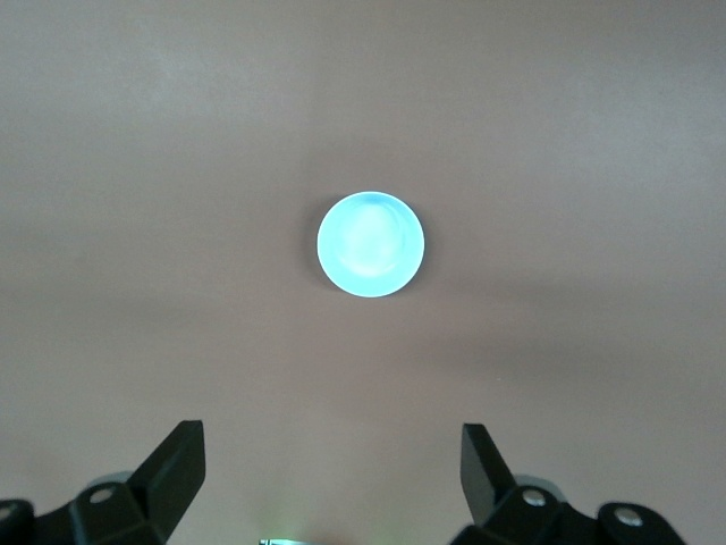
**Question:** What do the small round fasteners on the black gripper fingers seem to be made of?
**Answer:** Metal

**Question:** How far from the camera would you say the point at (x=360, y=309) is, in mm? Format: JSON
**Answer:** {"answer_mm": 547}

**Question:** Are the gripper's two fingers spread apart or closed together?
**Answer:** Spread apart

**Question:** So how far is the point at (x=148, y=125) from the blue bowl near (x=371, y=245), in mm? Format: JSON
**Answer:** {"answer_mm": 292}

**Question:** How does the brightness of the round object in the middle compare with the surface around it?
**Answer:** It looks much brighter than the dull surface around it, and its middle is nearly washed out.

**Question:** For the blue bowl near (x=371, y=245) and the point at (x=241, y=525), which is farther from the camera? Format: JSON
**Answer:** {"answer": "point at (x=241, y=525)"}

